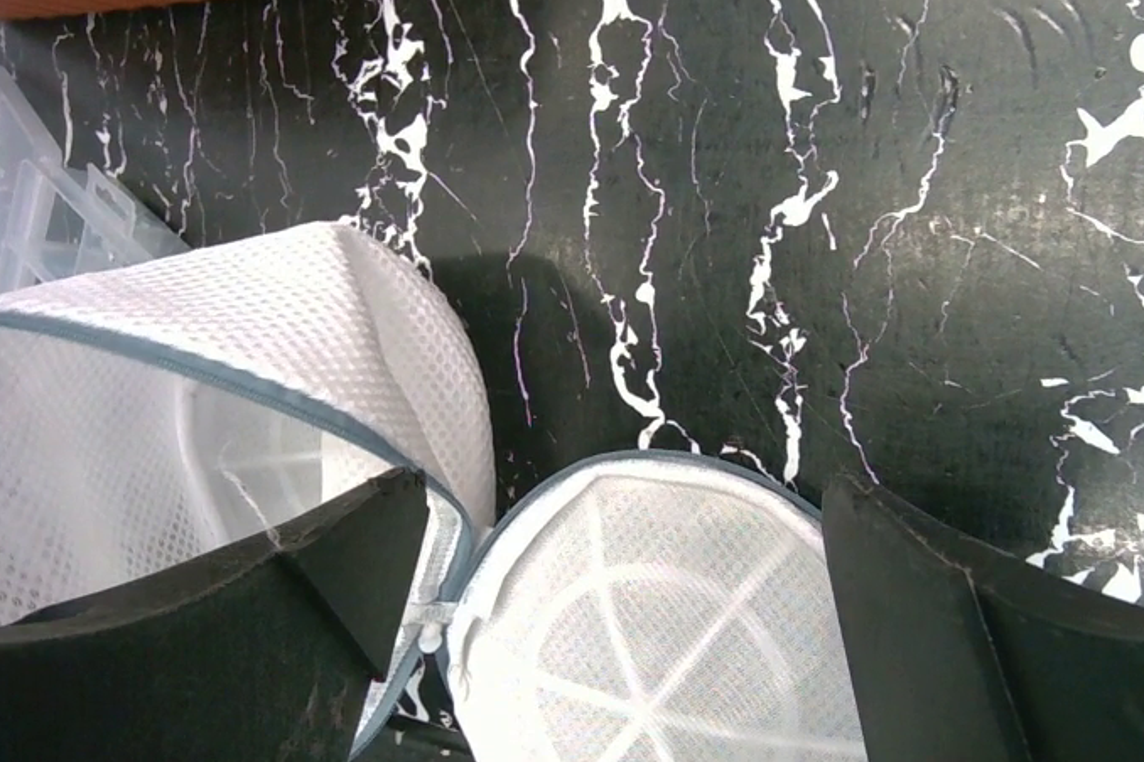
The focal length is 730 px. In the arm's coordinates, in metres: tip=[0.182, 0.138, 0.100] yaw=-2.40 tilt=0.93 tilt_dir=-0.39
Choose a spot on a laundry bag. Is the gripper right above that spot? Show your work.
Laundry bag: at (186, 370)
Where the gripper would land: (772, 438)
Offset right in the picture ≈ -0.113 m
Offset up in the picture ≈ 0.023 m
Picture right, in the arm's axes = (cos(yaw), sin(yaw)) = (cos(-2.40), sin(-2.40)) = (-0.737, -0.675)
Picture up, in the arm's axes = (-sin(yaw), cos(yaw)) = (0.675, -0.737)
Move = offset right × picture right + offset up × picture up = -0.113 × (-0.737, -0.675) + 0.023 × (0.675, -0.737) = (0.099, 0.059) m
New position = tip + move = (0.182, 0.138) + (0.099, 0.059) = (0.281, 0.197) m
Length of the move = √(0.099² + 0.059²) = 0.115 m
Lined up (within 0.02 m)? 0.115 ≥ 0.02, so no
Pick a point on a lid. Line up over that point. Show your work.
Lid: at (648, 676)
Where the gripper would land: (772, 438)
Offset right in the picture ≈ -0.032 m
Offset up in the picture ≈ -0.075 m
Picture right, in the arm's axes = (cos(yaw), sin(yaw)) = (cos(-2.40), sin(-2.40)) = (-0.737, -0.675)
Picture up, in the arm's axes = (-sin(yaw), cos(yaw)) = (0.675, -0.737)
Move = offset right × picture right + offset up × picture up = -0.032 × (-0.737, -0.675) + (-0.075) × (0.675, -0.737) = (-0.027, 0.077) m
New position = tip + move = (0.182, 0.138) + (-0.027, 0.077) = (0.155, 0.215) m
Length of the move = √((-0.027)² + 0.077²) = 0.082 m
Lined up before the move (within 0.02 m)? 0.082 ≥ 0.02, so no
